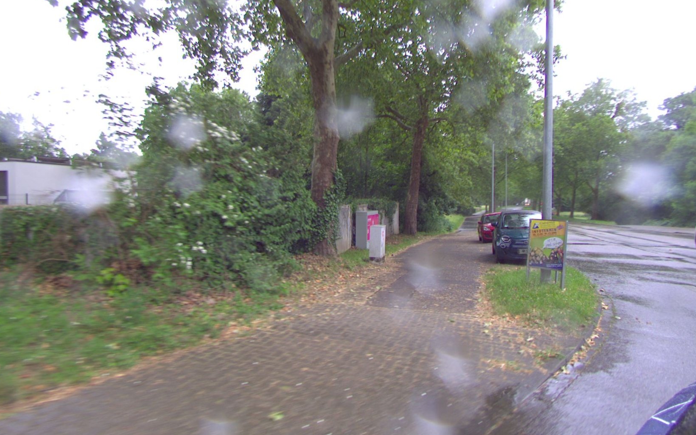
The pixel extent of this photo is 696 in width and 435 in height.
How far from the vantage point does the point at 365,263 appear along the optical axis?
10.8 m

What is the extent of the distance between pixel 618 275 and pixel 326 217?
23.5 feet

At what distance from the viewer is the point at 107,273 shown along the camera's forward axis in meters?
5.42

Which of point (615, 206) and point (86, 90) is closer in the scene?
point (86, 90)

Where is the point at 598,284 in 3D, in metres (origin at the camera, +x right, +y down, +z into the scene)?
(4.95, 1.28, 8.61)

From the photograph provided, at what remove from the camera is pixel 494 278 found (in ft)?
29.2

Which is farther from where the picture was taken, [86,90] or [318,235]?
[318,235]

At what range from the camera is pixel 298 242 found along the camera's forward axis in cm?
1089

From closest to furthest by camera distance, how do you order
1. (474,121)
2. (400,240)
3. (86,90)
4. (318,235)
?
(86,90)
(318,235)
(400,240)
(474,121)

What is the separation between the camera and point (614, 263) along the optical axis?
505 inches

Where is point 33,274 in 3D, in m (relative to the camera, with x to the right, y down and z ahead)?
(-4.51, 0.79, 5.82)

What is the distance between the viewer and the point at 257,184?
297 inches

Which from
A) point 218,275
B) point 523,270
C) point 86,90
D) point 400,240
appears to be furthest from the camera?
point 400,240

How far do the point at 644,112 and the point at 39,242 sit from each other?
7198 cm

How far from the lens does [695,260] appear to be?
13.1 metres

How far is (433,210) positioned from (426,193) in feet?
21.1

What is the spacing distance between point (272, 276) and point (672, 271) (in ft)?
33.6

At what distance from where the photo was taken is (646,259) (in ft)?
44.7

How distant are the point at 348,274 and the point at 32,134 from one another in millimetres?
6087

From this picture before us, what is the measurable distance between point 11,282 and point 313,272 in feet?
16.7

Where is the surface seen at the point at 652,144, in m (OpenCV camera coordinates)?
(35.48, -8.19, 50.79)

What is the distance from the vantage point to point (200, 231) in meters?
5.96

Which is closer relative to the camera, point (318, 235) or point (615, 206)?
point (318, 235)
